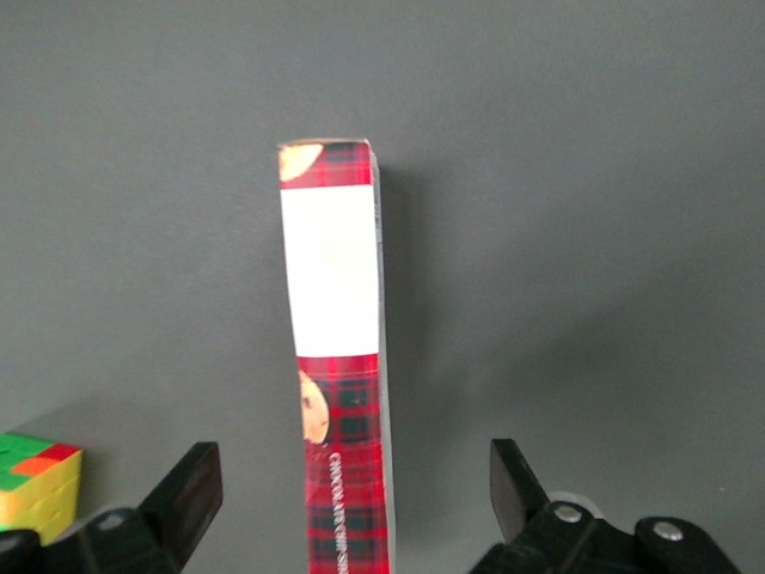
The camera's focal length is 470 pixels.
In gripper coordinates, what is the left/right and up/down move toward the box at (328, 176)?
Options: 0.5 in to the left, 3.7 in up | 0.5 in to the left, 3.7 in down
0.5 in to the left, 3.7 in up

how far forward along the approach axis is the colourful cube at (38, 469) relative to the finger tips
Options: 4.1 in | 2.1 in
4.1 in

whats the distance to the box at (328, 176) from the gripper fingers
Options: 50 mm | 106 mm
106 mm

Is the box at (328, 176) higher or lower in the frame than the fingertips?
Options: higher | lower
higher

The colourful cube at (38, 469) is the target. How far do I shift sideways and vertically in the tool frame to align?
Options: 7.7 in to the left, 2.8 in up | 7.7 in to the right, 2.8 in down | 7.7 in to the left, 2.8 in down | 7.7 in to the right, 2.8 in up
7.7 in to the left, 2.8 in down

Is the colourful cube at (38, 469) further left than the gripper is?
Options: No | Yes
Yes

